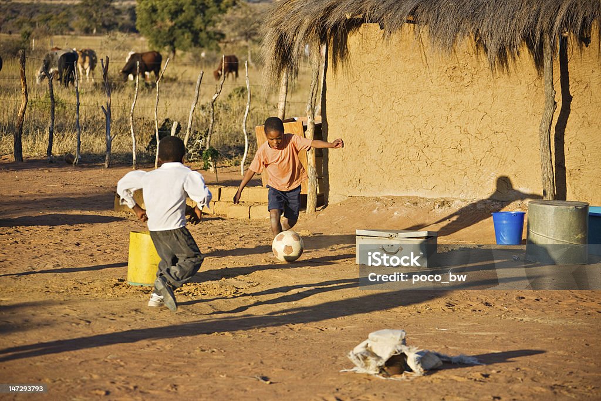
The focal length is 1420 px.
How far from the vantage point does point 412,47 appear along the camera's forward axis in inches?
739

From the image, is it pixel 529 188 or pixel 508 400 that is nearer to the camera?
pixel 508 400

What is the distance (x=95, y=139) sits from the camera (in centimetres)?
3120

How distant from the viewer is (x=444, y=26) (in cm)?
1766

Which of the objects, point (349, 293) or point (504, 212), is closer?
point (349, 293)

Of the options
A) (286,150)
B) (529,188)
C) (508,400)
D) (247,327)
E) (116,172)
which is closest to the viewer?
(508,400)

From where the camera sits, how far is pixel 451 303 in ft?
37.7

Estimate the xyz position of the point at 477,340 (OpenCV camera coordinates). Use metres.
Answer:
(1.17, 0.93, 9.41)

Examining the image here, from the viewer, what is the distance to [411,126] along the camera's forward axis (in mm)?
18953

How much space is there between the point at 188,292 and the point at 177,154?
1.83m

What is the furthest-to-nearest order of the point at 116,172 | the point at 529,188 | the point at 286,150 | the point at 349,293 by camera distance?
the point at 116,172, the point at 529,188, the point at 286,150, the point at 349,293

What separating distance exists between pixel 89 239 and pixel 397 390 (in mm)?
9574

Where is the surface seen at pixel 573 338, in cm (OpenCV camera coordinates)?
(185, 93, 960)

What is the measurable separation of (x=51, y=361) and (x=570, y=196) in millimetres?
10911

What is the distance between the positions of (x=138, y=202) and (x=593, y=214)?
6.27 meters

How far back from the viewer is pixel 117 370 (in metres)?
7.88

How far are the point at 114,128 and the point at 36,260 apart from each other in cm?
1912

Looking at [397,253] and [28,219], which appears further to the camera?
[28,219]

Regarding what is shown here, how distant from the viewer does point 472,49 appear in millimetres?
18266

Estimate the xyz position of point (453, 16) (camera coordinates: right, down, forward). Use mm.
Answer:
(1900, -2282, 17547)

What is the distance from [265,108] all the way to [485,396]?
30.3 m

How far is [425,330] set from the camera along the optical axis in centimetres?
988

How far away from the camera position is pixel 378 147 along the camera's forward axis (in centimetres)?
1928
